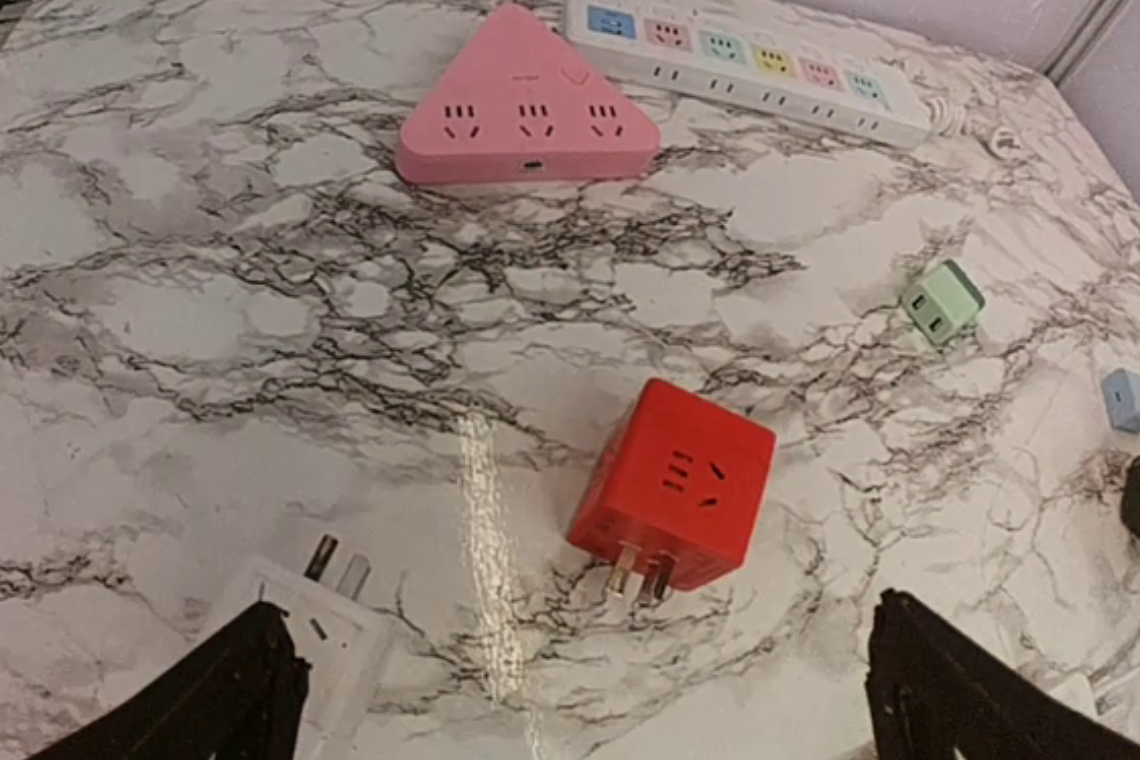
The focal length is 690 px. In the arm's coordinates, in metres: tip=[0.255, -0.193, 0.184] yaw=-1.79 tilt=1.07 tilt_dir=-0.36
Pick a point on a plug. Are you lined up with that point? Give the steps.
Plug: at (669, 509)
Going straight down, the gripper lands at: (468, 689)
Error right in the image ≈ 0.063 m
Error up in the image ≈ 0.063 m
Image right, in the arm's axes = (cos(yaw), sin(yaw)) = (cos(-1.79), sin(-1.79)) = (-0.217, -0.976)
Image up, in the arm's axes = (-sin(yaw), cos(yaw)) = (0.976, -0.217)
Move = error right × image right + error up × image up = 0.063 × (-0.217, -0.976) + 0.063 × (0.976, -0.217) = (0.048, -0.075) m
Goal = tip + move = (0.255, -0.193) + (0.048, -0.075) = (0.303, -0.268) m
Length of the move = √(0.048² + (-0.075)²) = 0.089 m
Lined up (within 0.02 m)? 0.089 ≥ 0.02, so no
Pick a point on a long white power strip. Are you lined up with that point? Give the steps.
Long white power strip: at (641, 41)
Going straight down, the gripper lands at: (468, 689)
Error right in the image ≈ 0.083 m
Error up in the image ≈ 0.391 m
Image right, in the arm's axes = (cos(yaw), sin(yaw)) = (cos(-1.79), sin(-1.79)) = (-0.217, -0.976)
Image up, in the arm's axes = (-sin(yaw), cos(yaw)) = (0.976, -0.217)
Move = error right × image right + error up × image up = 0.083 × (-0.217, -0.976) + 0.391 × (0.976, -0.217) = (0.364, -0.166) m
Goal = tip + move = (0.255, -0.193) + (0.364, -0.166) = (0.619, -0.359) m
Length of the move = √(0.364² + (-0.166)²) = 0.400 m
Lined up (within 0.02 m)? 0.400 ≥ 0.02, so no
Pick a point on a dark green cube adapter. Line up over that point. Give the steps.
Dark green cube adapter: at (943, 301)
Going straight down, the gripper lands at: (468, 689)
Error right in the image ≈ 0.272 m
Error up in the image ≈ 0.206 m
Image right, in the arm's axes = (cos(yaw), sin(yaw)) = (cos(-1.79), sin(-1.79)) = (-0.217, -0.976)
Image up, in the arm's axes = (-sin(yaw), cos(yaw)) = (0.976, -0.217)
Move = error right × image right + error up × image up = 0.272 × (-0.217, -0.976) + 0.206 × (0.976, -0.217) = (0.142, -0.310) m
Goal = tip + move = (0.255, -0.193) + (0.142, -0.310) = (0.397, -0.503) m
Length of the move = √(0.142² + (-0.310)²) = 0.341 m
Lined up already (within 0.02 m)? 0.341 ≥ 0.02, so no
